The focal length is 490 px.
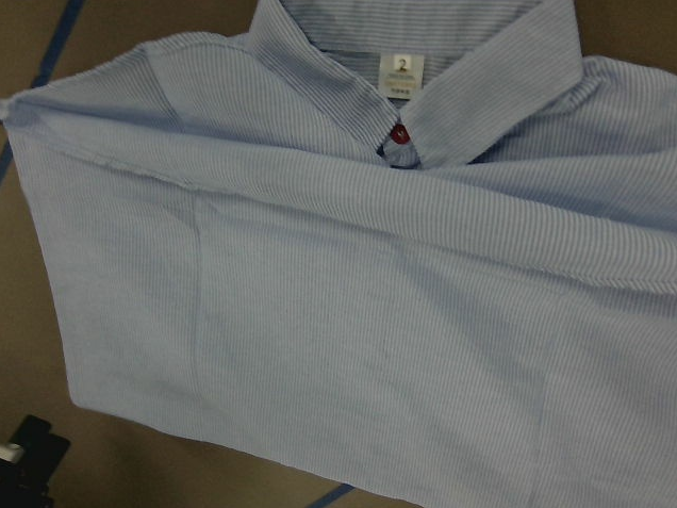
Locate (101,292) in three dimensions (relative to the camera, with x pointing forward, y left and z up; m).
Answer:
(0.389, 0.187, -0.030)

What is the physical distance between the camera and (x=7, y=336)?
0.449m

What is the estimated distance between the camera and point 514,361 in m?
0.312

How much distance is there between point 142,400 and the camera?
424 mm

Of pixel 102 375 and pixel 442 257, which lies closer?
pixel 442 257

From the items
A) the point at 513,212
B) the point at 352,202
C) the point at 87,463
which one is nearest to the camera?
the point at 513,212

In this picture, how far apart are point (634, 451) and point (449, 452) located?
0.115 meters

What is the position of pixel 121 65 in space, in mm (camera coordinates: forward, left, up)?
(308, 135, 118)

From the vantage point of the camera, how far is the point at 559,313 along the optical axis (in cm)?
29.2

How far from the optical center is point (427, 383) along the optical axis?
336 millimetres

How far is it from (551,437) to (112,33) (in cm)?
38.2

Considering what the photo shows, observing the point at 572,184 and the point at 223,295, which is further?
the point at 223,295

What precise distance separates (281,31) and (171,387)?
287 millimetres

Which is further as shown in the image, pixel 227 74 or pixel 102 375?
pixel 102 375

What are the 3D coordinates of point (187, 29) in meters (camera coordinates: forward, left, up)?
(0.296, 0.091, 0.135)

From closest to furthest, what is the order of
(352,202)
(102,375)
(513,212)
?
(513,212) < (352,202) < (102,375)

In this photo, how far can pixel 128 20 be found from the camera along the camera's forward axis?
305 millimetres

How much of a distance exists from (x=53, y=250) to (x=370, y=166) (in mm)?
272

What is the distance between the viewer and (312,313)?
1.126ft

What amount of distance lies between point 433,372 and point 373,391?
4.8cm

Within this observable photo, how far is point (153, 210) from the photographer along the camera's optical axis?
0.352 meters

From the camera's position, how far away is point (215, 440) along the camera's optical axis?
1.384 ft

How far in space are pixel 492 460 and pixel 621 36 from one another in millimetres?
268
